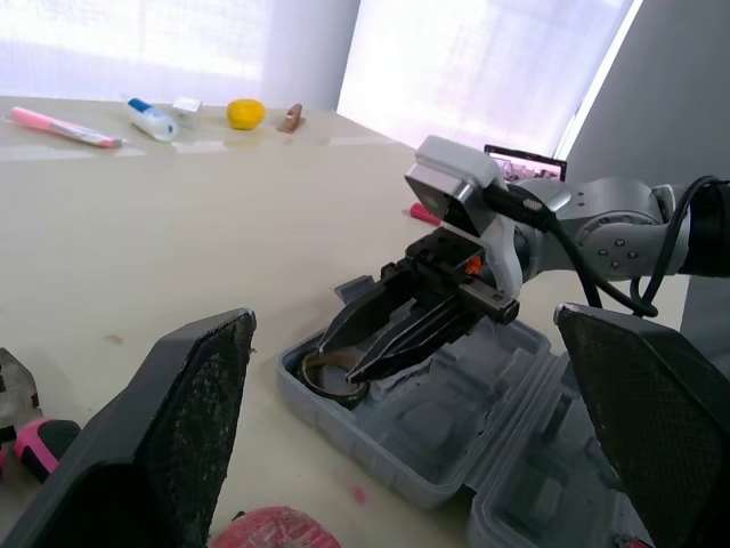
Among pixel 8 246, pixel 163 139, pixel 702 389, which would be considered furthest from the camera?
pixel 163 139

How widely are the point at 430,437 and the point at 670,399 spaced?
19.0cm

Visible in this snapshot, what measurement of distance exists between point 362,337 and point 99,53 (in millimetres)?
674

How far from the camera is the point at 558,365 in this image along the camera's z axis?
0.32 meters

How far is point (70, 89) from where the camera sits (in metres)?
0.65

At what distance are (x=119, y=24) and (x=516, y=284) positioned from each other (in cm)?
72.1

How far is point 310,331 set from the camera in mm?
302

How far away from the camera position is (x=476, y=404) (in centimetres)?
27.6

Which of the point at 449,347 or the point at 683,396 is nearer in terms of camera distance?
the point at 683,396

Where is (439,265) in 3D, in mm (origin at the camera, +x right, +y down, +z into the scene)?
(37, -6, 239)

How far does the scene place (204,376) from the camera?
7.4cm

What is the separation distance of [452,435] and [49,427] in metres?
0.19

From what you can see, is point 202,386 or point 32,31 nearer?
point 202,386

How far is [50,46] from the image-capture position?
1.995ft

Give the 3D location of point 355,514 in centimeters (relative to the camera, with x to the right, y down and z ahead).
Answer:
(-0.7, 10.7, 20.1)

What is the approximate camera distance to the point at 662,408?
0.07m

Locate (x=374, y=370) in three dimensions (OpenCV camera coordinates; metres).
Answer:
(0.002, 0.048, 0.229)

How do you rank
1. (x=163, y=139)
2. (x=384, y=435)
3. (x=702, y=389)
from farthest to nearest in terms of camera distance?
(x=163, y=139), (x=384, y=435), (x=702, y=389)

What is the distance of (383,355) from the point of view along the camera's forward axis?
0.23 meters

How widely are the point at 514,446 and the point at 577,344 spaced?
165mm

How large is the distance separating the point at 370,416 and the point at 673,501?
18.7cm

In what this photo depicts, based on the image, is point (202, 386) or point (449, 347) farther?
point (449, 347)

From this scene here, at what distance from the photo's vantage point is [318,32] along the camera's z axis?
3.117 feet
